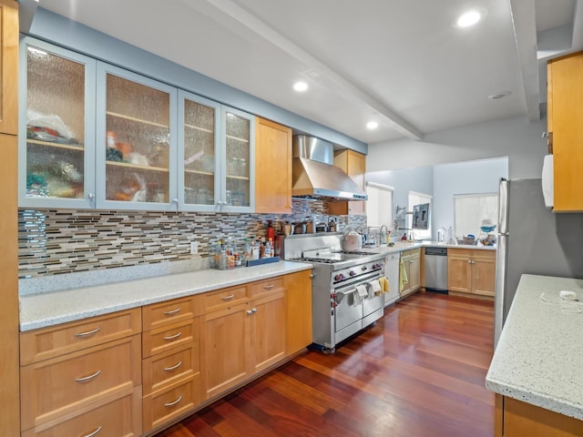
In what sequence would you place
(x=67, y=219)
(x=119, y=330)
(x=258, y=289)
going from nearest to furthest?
1. (x=119, y=330)
2. (x=67, y=219)
3. (x=258, y=289)

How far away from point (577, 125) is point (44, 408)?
9.84 ft

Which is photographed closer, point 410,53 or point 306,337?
point 410,53

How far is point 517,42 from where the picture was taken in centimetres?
177

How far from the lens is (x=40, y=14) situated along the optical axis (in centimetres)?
161

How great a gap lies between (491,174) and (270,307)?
6101 mm

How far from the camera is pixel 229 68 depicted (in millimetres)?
2295

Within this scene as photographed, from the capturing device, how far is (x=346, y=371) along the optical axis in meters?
2.53

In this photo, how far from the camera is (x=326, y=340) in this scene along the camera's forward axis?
9.43 feet

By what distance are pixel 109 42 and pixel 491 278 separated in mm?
5566

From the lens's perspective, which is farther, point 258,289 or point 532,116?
point 532,116

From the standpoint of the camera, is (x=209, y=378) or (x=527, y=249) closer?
(x=209, y=378)

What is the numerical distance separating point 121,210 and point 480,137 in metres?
4.05

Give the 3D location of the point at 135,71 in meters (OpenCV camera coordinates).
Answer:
(-1.06, -0.99, 2.01)

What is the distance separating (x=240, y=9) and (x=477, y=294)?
519cm

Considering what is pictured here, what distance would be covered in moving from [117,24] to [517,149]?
4.11 metres

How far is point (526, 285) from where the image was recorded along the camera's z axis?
1981 millimetres

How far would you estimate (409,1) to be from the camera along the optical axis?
1.61 metres

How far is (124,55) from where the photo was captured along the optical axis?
6.34 ft

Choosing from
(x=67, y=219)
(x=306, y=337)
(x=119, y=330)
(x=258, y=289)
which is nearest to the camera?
(x=119, y=330)

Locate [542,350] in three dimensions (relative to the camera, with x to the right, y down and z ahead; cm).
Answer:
(85, 44, 100)

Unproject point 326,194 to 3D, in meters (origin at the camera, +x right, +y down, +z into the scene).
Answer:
(0.39, -0.27, 3.31)

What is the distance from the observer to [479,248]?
15.8ft
